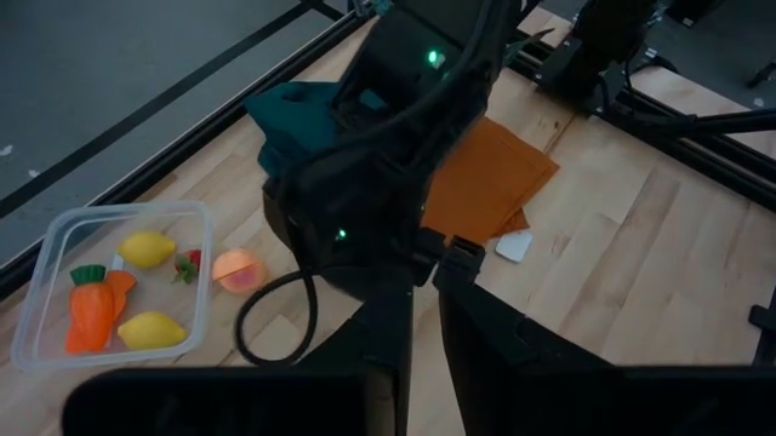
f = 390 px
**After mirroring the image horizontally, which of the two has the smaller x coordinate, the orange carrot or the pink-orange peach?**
the pink-orange peach

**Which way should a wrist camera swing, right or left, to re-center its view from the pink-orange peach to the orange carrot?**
left

